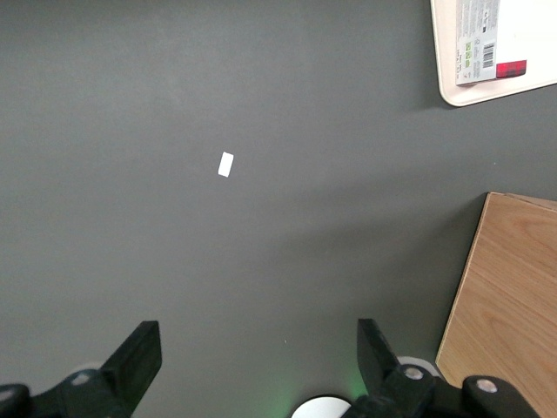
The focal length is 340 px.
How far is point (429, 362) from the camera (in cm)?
67.2
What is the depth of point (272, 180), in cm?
56.3
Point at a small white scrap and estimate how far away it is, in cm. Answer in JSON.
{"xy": [225, 163], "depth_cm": 55.3}
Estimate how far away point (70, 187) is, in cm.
55.5
